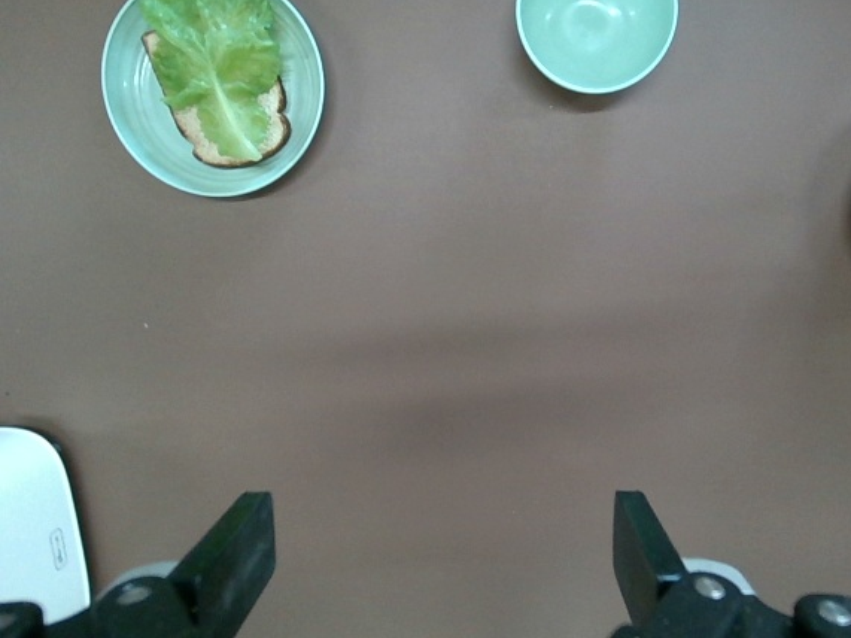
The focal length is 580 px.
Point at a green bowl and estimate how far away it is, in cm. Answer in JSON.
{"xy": [598, 0], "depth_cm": 51.0}
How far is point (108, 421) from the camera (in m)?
0.579
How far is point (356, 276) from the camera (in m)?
0.559
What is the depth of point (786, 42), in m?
0.530
